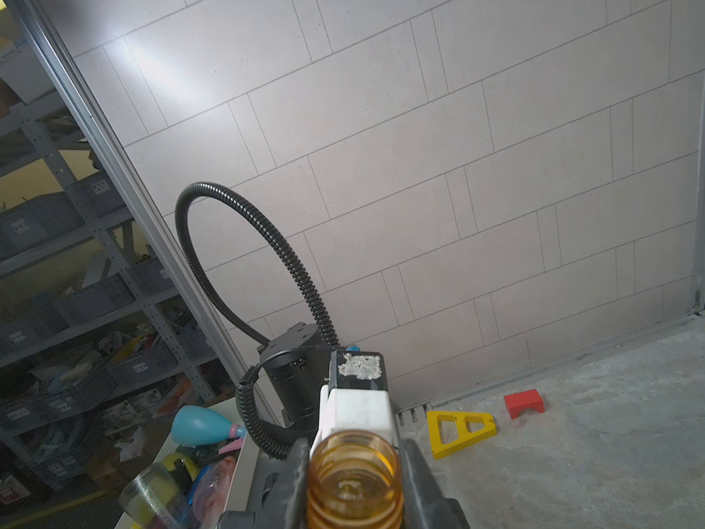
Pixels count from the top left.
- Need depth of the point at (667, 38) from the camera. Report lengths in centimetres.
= 52.1
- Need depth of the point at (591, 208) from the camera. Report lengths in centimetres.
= 60.9
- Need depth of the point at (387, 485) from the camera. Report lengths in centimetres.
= 8.1
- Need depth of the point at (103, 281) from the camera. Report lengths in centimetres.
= 176.5
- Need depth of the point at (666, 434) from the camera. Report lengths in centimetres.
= 46.1
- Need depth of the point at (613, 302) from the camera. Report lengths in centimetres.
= 67.2
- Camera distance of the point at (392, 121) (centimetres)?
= 55.7
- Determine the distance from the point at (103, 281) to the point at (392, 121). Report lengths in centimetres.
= 195.8
